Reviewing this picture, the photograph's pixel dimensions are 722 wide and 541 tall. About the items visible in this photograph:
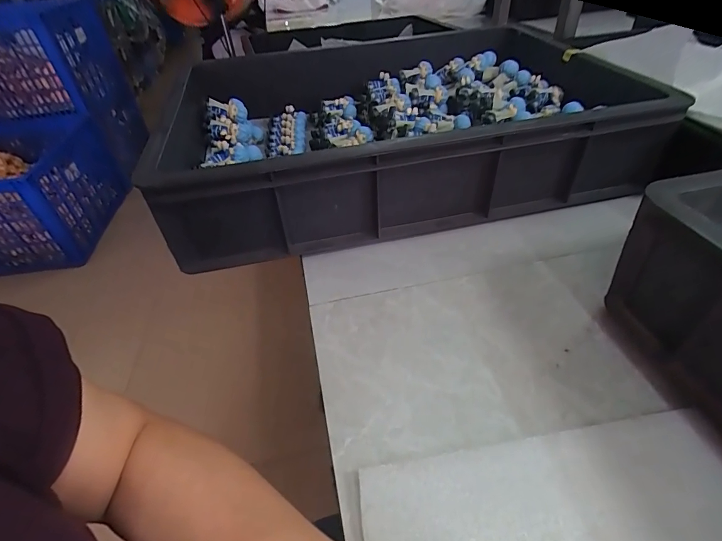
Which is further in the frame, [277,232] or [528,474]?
[277,232]

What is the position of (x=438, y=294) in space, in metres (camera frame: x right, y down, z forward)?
(0.079, 0.025, 0.396)

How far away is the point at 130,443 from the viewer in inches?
10.01

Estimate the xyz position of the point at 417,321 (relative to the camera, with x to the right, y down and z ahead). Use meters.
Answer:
(0.054, 0.049, 0.373)

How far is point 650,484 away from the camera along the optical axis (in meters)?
0.26

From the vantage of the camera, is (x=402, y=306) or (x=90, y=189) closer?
(x=402, y=306)

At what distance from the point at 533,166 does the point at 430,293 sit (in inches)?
7.39

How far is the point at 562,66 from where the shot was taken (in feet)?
1.93

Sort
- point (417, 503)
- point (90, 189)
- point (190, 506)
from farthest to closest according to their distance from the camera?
point (90, 189) > point (417, 503) > point (190, 506)

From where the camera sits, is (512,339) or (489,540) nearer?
(489,540)

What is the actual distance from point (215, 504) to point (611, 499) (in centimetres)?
24.9

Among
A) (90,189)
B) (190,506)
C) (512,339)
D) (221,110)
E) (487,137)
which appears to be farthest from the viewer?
(90,189)

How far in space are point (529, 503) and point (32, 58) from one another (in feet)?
8.15

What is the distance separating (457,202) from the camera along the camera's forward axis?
44.7cm

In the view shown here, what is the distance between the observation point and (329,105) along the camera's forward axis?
644mm

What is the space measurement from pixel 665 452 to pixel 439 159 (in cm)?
29.7

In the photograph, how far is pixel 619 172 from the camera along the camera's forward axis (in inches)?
18.59

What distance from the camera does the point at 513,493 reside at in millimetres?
252

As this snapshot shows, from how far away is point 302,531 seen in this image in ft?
0.74

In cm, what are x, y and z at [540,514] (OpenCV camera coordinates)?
(11.3, 15.4, 24.3)

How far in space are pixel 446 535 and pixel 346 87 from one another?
0.71 meters

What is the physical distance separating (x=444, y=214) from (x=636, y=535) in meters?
0.33

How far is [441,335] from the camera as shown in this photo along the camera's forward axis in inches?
14.01
